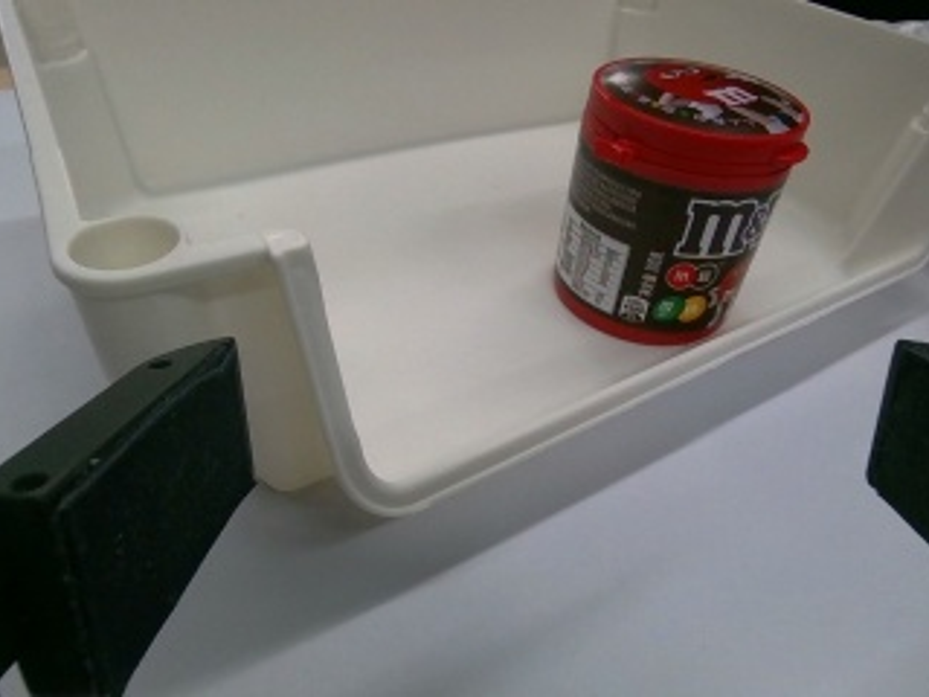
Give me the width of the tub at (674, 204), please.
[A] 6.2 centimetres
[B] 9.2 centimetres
A

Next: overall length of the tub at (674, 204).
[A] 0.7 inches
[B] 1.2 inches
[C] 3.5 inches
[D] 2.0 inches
C

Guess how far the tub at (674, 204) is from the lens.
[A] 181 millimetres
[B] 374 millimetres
A

